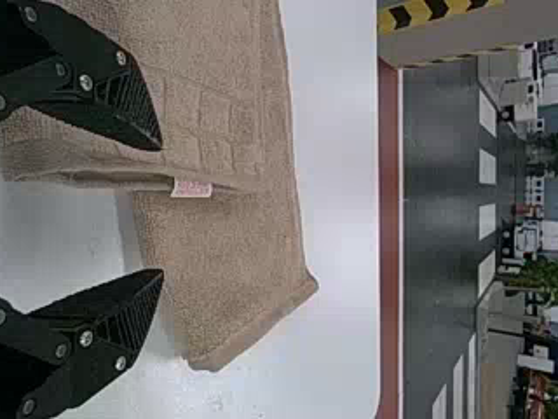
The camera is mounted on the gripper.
**Question:** Estimate the camera's range to the spot at x=496, y=383. No need to be exact. Tell me briefly.
**Answer:** Somewhere near 720 cm.

**Question:** How far off is the spot at x=534, y=395 from whoever took this picture? No need to be exact. Answer in a sentence.
**Answer:** The spot at x=534, y=395 sits about 984 cm away.

**Question:** Give me the depth of the spot at x=42, y=273. No need to be exact. Tell me briefly.
**Answer:** 20 cm or so.

**Question:** is the spot at x=199, y=348 behind the spot at x=492, y=135 depth-wise
**Answer:** Nope.

**Question:** Say the depth of the spot at x=436, y=311. No need to be exact. Tell me briefly.
**Answer:** Estimated at 398 cm.

